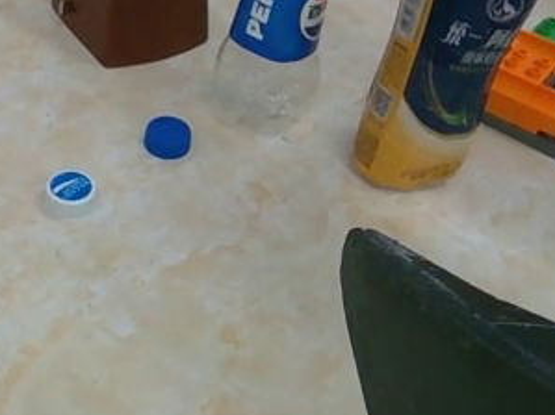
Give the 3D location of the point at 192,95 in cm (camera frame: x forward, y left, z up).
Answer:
(56.2, 6.1, 7.9)

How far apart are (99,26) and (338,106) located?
7.06 inches

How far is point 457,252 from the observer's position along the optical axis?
505mm

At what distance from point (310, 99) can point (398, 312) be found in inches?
17.23

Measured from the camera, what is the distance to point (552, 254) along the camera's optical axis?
20.47 inches

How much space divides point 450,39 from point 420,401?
355 millimetres

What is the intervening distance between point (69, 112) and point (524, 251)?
0.294 metres

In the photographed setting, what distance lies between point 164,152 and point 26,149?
3.46 inches

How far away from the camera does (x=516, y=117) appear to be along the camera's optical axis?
593mm

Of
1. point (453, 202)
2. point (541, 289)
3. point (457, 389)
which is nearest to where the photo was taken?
point (457, 389)

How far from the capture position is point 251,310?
0.439 metres

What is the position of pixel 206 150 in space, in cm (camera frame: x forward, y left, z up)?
(52.3, 4.7, 3.7)

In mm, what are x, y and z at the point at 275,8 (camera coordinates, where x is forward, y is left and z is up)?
(473, 2, 117)

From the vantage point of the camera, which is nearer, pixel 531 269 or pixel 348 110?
pixel 531 269

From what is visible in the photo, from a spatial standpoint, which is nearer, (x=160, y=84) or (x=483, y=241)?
(x=483, y=241)

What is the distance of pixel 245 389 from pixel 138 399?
0.053 metres

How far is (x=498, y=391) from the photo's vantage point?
0.331ft

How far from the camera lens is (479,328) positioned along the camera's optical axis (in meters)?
0.108

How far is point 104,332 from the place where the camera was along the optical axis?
407 millimetres

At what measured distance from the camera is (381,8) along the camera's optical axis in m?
0.701

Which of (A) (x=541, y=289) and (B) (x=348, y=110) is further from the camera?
(B) (x=348, y=110)

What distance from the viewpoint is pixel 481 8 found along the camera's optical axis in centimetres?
43.3

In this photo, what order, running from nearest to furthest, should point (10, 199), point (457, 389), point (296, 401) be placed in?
point (457, 389) → point (296, 401) → point (10, 199)
